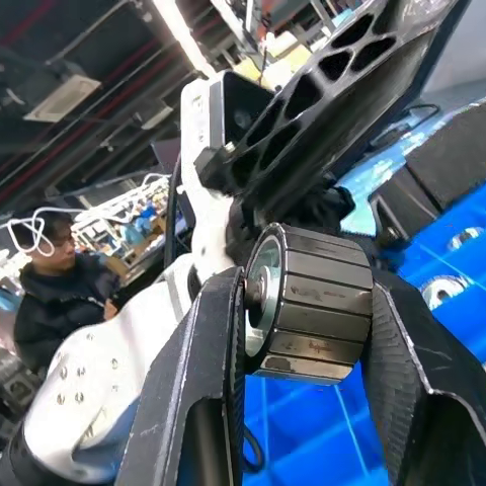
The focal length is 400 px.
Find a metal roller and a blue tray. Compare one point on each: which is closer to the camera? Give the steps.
Metal roller: at (309, 296), depth ~ 8.1 cm
Blue tray: at (329, 446), depth ~ 21.5 cm
Depths: 8.1 < 21.5
Closer to the camera: metal roller
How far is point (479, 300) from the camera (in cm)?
23.8
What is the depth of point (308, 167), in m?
0.097
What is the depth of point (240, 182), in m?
0.120
